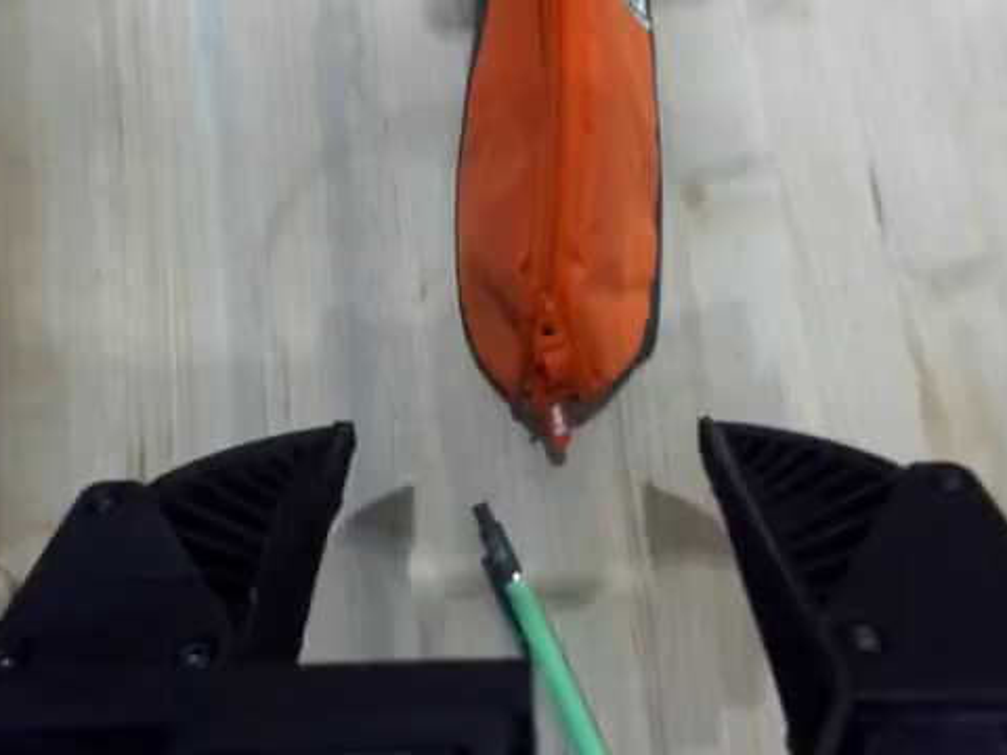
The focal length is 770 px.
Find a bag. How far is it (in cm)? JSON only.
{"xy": [556, 189], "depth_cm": 25.8}
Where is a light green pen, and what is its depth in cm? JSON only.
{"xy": [533, 617], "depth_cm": 31.2}
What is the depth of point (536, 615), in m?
0.31
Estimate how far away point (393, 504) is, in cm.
32.7
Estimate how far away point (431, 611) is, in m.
0.32
